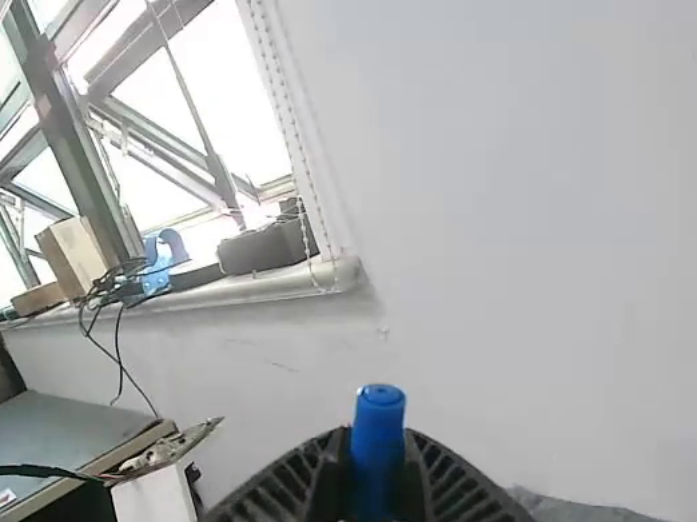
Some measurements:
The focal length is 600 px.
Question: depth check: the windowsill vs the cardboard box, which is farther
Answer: The cardboard box

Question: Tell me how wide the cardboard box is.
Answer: About 0.129 m

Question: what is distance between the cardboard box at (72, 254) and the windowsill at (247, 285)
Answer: About 0.785 m

